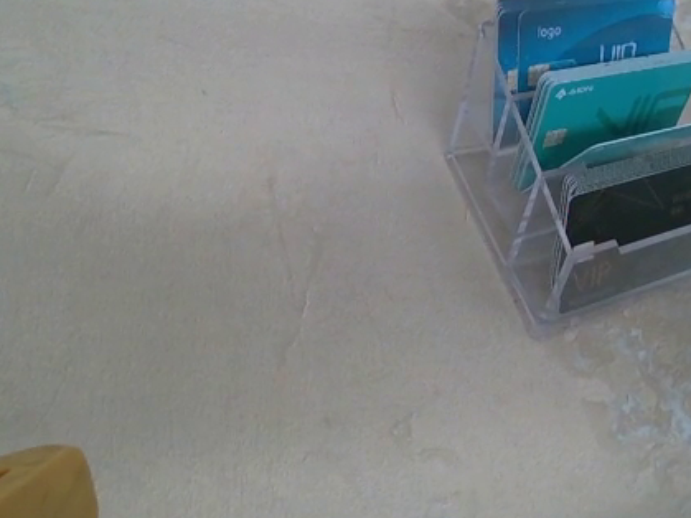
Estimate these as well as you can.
### If the goal is clearance from the teal credit card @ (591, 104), is the correct sideways move for the gripper right or left?
left

### To put the card holder @ (558, 281) at the teal credit card, which way in the frame must it move? Answer with up or down.
up

### which direction should the gripper slide sideways so it gets farther from the card holder @ (558, 281)?
left

